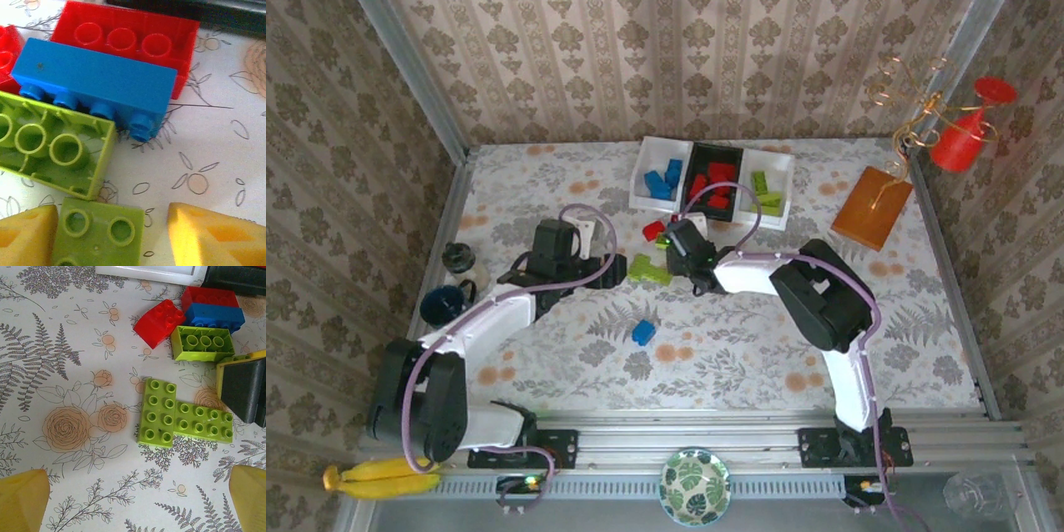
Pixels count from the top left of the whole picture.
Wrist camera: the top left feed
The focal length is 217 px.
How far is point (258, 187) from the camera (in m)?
0.10
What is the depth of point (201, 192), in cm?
9.7
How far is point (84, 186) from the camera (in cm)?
9.5
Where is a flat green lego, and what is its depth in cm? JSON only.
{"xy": [98, 230], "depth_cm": 7.7}
